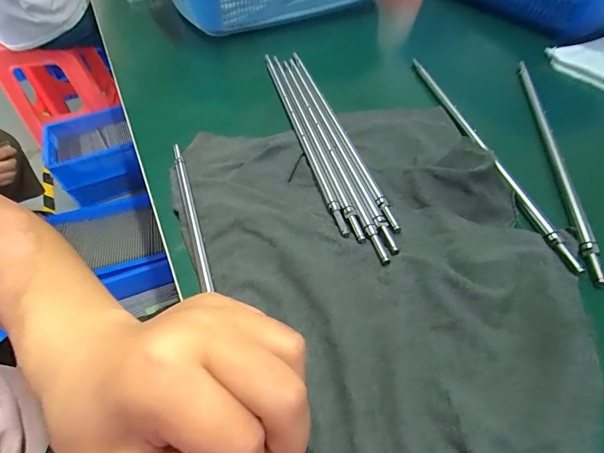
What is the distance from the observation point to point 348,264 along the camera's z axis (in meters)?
0.20

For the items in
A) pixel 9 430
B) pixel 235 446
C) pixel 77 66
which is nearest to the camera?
pixel 235 446

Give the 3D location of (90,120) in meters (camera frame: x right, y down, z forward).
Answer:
(-0.799, -0.400, 1.251)

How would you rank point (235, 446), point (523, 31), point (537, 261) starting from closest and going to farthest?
1. point (235, 446)
2. point (537, 261)
3. point (523, 31)

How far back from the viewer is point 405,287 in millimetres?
181

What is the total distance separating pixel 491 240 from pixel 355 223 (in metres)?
0.08

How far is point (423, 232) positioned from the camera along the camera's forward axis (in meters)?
0.21

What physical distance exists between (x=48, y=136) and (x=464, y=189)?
4.560 ft

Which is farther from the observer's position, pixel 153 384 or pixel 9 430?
pixel 9 430

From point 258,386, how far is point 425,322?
98mm

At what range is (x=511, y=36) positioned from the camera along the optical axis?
0.47 m

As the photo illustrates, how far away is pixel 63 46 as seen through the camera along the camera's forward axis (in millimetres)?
1047

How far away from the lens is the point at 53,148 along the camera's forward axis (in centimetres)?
114.6

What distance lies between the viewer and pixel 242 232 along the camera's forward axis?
0.21 meters

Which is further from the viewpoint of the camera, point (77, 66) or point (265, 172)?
point (77, 66)

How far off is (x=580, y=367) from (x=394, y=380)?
0.08 m

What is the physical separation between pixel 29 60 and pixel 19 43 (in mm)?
64

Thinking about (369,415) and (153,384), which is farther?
(369,415)

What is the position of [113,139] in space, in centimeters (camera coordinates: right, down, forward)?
(-65.5, -30.1, 115.3)

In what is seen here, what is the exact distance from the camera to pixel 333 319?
0.555 feet

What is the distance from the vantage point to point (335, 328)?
0.17 metres

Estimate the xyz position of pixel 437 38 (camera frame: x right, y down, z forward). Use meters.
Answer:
(0.248, -0.344, 0.609)

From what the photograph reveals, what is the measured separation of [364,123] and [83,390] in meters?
0.27
